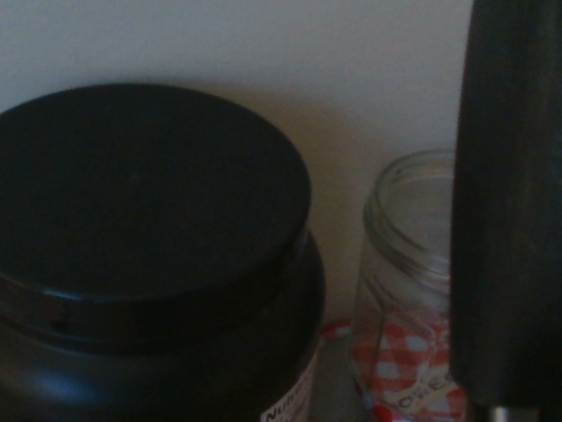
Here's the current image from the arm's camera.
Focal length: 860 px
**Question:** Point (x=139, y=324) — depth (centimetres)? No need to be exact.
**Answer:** Roughly 22 cm

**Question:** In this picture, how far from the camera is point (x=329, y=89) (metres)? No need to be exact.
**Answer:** Roughly 0.34 m

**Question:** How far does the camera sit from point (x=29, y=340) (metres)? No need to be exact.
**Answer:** Roughly 0.23 m

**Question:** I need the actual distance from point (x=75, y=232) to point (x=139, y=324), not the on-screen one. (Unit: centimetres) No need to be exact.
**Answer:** Roughly 3 cm

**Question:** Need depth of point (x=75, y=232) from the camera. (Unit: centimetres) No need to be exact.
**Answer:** Roughly 24 cm

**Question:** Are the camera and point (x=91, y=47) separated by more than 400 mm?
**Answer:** No

